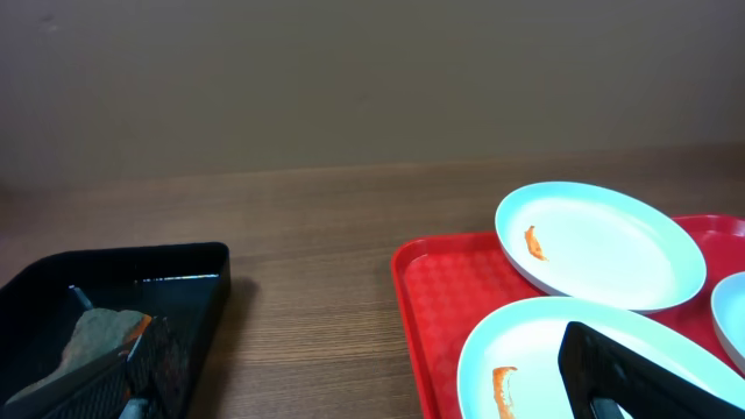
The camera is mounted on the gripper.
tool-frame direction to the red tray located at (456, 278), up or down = down
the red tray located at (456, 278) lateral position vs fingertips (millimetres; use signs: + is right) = 81
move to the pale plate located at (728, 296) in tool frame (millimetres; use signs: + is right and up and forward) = 299, -131, 181
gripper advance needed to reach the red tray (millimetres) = 230
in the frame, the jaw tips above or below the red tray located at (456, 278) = below
